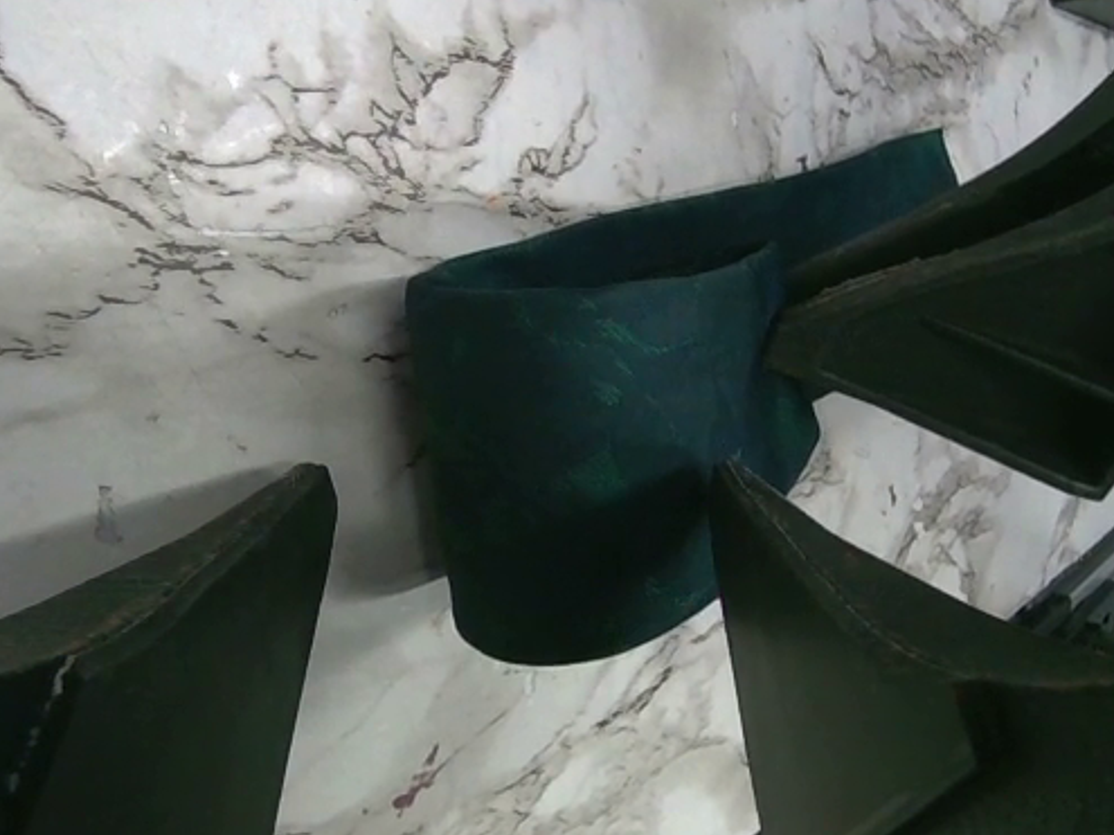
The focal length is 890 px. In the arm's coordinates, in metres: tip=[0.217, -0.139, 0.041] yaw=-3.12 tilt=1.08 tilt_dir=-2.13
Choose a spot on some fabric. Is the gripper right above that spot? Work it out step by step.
Fabric: pixel (590, 374)
Where the gripper would land: (521, 484)
Error right in the picture ≈ 0.006 m
Error up in the picture ≈ 0.019 m
Picture right, in the arm's axes = (cos(yaw), sin(yaw)) = (cos(-3.12), sin(-3.12)) = (-1.000, -0.022)
Picture up, in the arm's axes = (-sin(yaw), cos(yaw)) = (0.022, -1.000)
Move = error right * picture right + error up * picture up = 0.006 * (-1.000, -0.022) + 0.019 * (0.022, -1.000) = (-0.006, -0.019) m
Target = tip + move = (0.217, -0.139) + (-0.006, -0.019) = (0.211, -0.158) m
Length of the move = sqrt((-0.006)^2 + (-0.019)^2) = 0.01992 m
Lined up (within 0.02 m)? 0.01992 < 0.02, so yes
